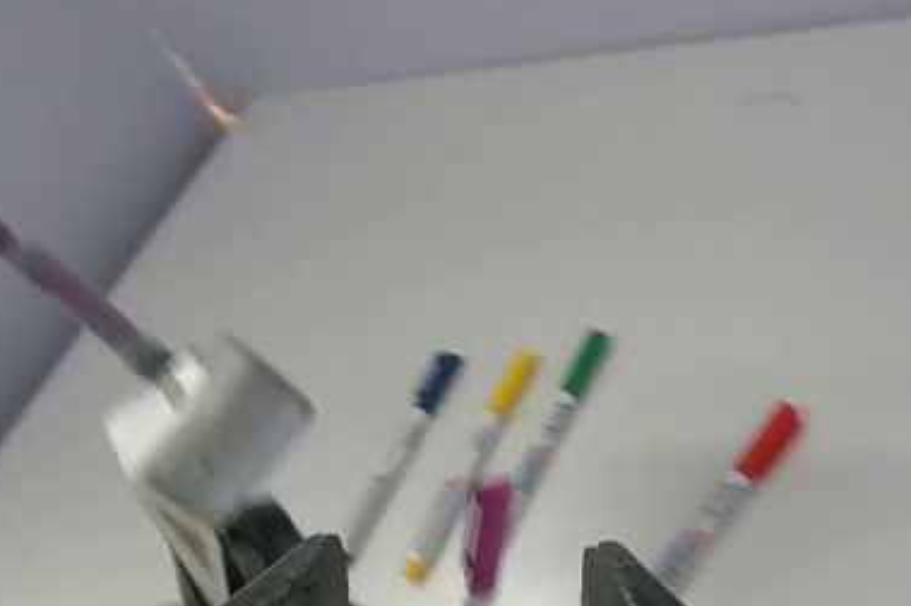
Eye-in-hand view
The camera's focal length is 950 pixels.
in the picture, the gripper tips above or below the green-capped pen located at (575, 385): below
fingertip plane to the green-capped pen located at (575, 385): 26.0 centimeters
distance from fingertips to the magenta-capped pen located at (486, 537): 17.4 centimeters
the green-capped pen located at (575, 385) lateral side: right
